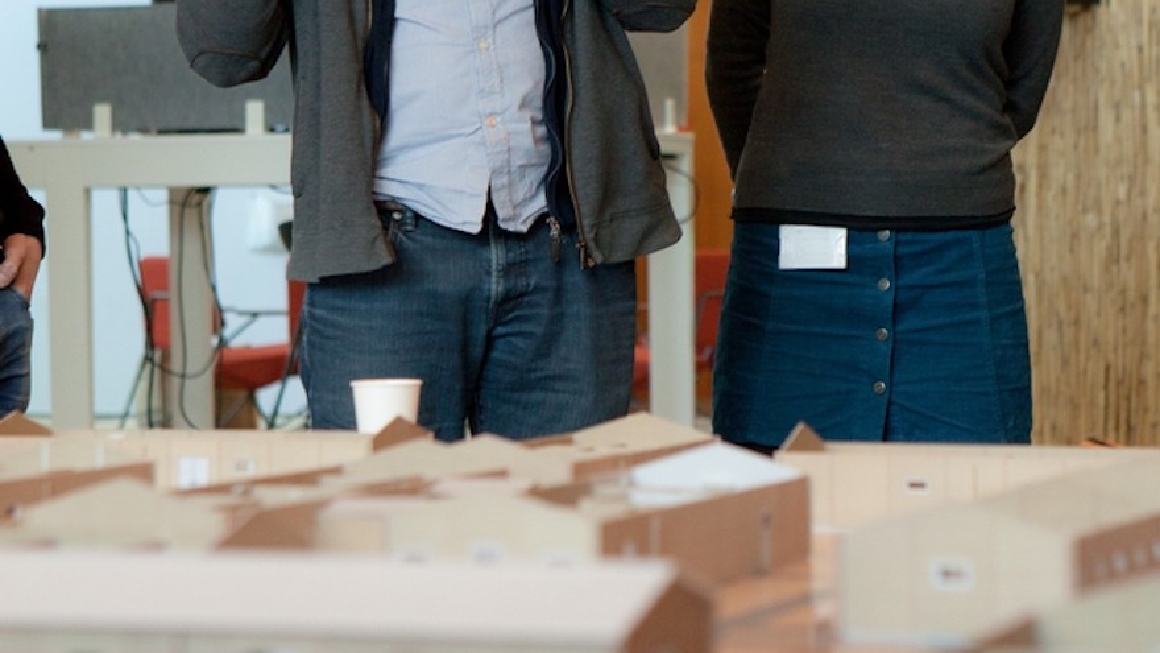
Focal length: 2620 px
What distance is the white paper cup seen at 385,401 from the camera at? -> Around 2.56 m.
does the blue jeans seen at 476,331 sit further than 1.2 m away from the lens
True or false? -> True.
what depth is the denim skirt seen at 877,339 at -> It's roughly 3.24 m from the lens.
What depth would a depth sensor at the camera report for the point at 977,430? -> The depth is 3.22 m.
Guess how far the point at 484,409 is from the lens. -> That's 3.09 m.
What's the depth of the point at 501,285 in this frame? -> The camera is 3.01 m from the point at 501,285.
